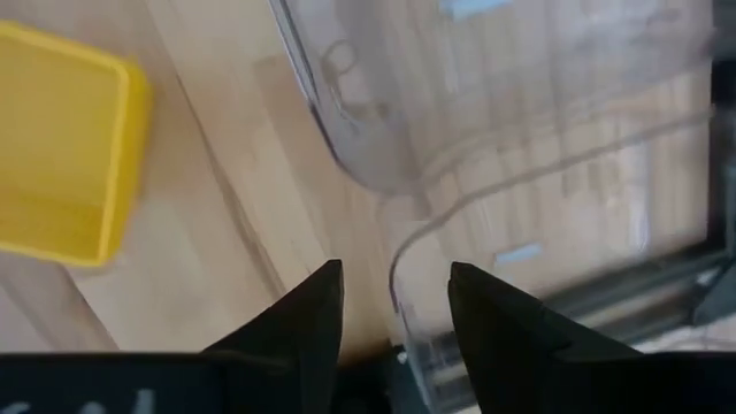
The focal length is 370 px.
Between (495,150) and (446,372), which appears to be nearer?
(495,150)

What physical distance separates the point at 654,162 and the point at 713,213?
8.7 centimetres

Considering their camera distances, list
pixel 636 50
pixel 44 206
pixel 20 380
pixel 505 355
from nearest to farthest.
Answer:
1. pixel 20 380
2. pixel 505 355
3. pixel 44 206
4. pixel 636 50

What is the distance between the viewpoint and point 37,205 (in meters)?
0.242

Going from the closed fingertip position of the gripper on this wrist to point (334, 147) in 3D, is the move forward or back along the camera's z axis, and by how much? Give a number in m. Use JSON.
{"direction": "forward", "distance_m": 0.176}

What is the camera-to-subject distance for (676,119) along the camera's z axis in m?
0.309

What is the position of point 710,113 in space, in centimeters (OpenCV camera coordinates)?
(28.7, -8.0, 30.7)

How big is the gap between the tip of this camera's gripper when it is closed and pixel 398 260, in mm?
212

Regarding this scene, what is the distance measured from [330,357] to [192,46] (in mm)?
242

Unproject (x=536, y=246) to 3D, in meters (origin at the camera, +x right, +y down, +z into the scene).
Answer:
(0.152, 0.034, 0.330)

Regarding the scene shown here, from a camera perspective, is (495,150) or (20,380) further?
(495,150)

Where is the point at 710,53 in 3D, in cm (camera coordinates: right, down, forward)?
(27.0, -12.2, 29.0)

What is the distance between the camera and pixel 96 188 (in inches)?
9.97

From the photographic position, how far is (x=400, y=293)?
0.328 metres

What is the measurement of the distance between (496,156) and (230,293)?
0.243 m

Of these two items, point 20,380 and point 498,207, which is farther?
point 498,207

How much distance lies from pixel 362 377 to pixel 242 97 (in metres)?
0.260

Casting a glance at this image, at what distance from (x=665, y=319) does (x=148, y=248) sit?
1.598 feet

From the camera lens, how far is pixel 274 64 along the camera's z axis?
10.26 inches

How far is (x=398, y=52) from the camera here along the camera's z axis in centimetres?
26.7

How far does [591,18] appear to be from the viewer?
271mm

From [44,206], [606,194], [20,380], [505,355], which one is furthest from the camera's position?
[606,194]

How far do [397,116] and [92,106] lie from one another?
20.6 centimetres

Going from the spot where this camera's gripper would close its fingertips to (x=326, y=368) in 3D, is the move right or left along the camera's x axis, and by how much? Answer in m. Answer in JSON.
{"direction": "left", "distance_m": 0.019}

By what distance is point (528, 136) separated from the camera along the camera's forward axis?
0.299m

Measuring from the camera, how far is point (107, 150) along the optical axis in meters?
0.249

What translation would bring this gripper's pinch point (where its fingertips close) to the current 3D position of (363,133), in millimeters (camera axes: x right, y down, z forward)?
(-12, -76, 175)
